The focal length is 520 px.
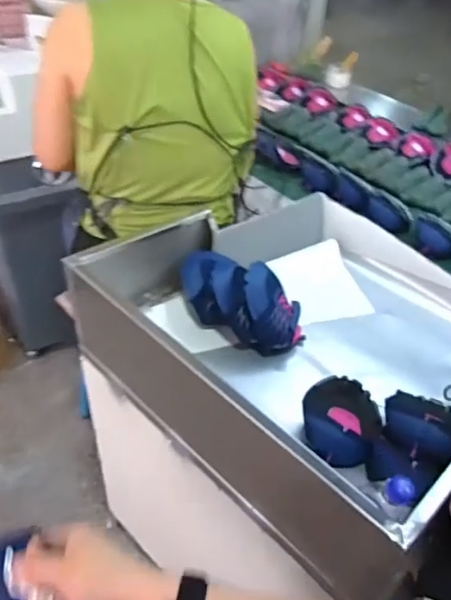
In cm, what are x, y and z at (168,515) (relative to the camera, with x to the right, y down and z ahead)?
(-14.3, 55.1, 131.7)

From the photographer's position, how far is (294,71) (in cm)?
252.5

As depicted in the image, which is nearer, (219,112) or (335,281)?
(219,112)

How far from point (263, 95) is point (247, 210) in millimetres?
1111

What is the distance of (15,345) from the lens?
77.29 inches

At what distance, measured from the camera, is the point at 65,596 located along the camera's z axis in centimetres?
40.3

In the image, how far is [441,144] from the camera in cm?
188.5

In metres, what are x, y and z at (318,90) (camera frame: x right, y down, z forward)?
(0.403, -0.890, 2.264)

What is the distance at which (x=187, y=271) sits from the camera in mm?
1098

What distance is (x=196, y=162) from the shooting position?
1.15 metres

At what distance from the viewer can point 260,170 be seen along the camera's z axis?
144.8cm

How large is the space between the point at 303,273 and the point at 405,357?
33.7cm

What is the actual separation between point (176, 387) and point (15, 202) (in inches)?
33.64

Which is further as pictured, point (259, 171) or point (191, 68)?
point (259, 171)

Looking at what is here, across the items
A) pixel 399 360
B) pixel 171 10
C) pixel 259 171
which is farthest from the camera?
pixel 259 171

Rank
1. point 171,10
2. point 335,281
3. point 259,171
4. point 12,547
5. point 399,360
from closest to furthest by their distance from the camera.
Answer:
point 12,547, point 171,10, point 399,360, point 335,281, point 259,171

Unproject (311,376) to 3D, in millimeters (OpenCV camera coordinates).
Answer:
(171, 150, 1007)

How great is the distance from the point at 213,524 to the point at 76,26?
3.394 ft

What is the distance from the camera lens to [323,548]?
32.82 inches

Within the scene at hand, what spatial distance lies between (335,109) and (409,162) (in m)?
0.54

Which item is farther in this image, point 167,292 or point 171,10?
point 167,292

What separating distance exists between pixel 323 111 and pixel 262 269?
139.7cm

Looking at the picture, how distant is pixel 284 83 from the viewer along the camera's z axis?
2.35m
